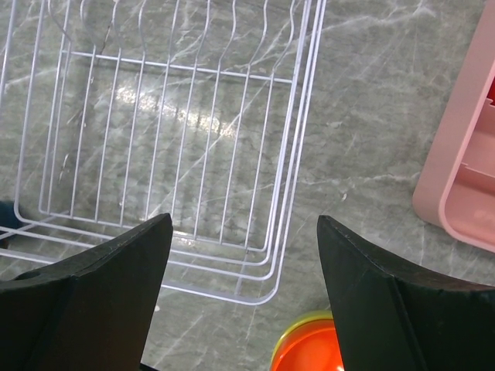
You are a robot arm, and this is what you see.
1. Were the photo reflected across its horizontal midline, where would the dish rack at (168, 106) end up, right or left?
Left
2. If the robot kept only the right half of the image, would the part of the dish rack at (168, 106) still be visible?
No
